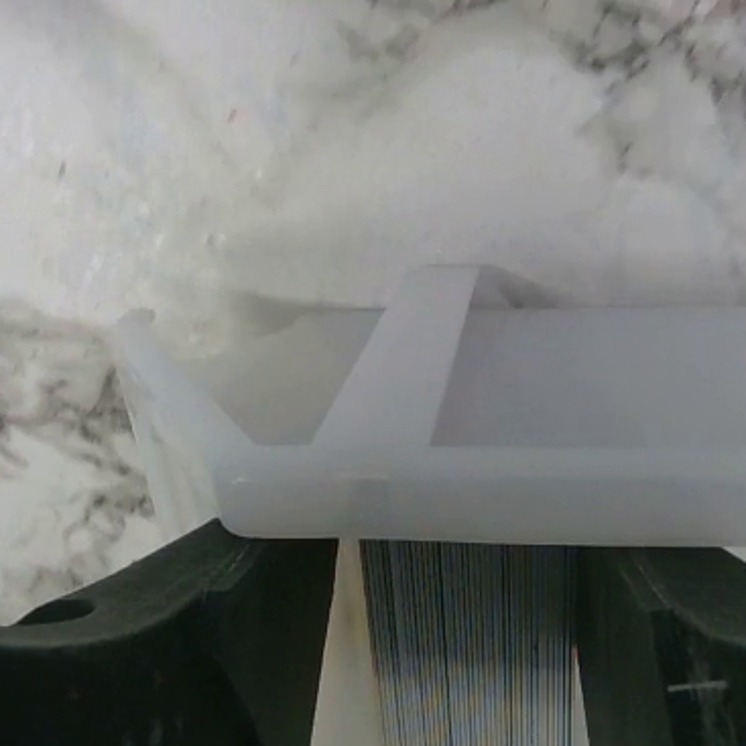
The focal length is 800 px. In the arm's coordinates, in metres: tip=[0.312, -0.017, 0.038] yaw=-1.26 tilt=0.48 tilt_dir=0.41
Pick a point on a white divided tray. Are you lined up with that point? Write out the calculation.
White divided tray: at (645, 470)
Going straight down, the gripper lands at: (457, 457)
Error right in the picture ≈ 0.028 m
Error up in the picture ≈ 0.027 m
Picture right, in the arm's axes = (cos(yaw), sin(yaw)) = (cos(-1.26), sin(-1.26)) = (0.306, -0.952)
Picture up, in the arm's axes = (-sin(yaw), cos(yaw)) = (0.952, 0.306)
Move = error right × picture right + error up × picture up = 0.028 × (0.306, -0.952) + 0.027 × (0.952, 0.306) = (0.034, -0.018) m
New position = tip + move = (0.312, -0.017) + (0.034, -0.018) = (0.346, -0.035) m
Distance to move = √(0.034² + (-0.018)²) = 0.038 m
Lined up (within 0.02 m)? 0.038 ≥ 0.02, so no
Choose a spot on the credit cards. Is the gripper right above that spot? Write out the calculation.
Credit cards: at (472, 714)
Going straight down, the gripper lands at: (457, 457)
Error right in the picture ≈ 0.005 m
Error up in the picture ≈ -0.030 m
Picture right, in the arm's axes = (cos(yaw), sin(yaw)) = (cos(-1.26), sin(-1.26)) = (0.306, -0.952)
Picture up, in the arm's axes = (-sin(yaw), cos(yaw)) = (0.952, 0.306)
Move = error right × picture right + error up × picture up = 0.005 × (0.306, -0.952) + (-0.030) × (0.952, 0.306) = (-0.027, -0.014) m
New position = tip + move = (0.312, -0.017) + (-0.027, -0.014) = (0.285, -0.031) m
Distance to move = √((-0.027)² + (-0.014)²) = 0.030 m
Lined up (within 0.02 m)? 0.030 ≥ 0.02, so no
